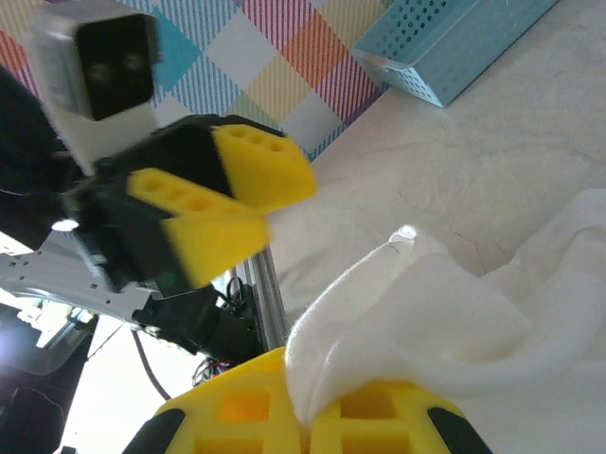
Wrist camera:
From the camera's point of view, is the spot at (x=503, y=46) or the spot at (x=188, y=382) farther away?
the spot at (x=188, y=382)
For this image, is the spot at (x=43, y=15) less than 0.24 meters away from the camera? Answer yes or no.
yes
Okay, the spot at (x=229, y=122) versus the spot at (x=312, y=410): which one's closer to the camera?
the spot at (x=312, y=410)
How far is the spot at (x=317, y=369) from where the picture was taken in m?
0.069 meters
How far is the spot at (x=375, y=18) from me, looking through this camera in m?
0.617 meters
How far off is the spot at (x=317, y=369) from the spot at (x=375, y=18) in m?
0.677 meters
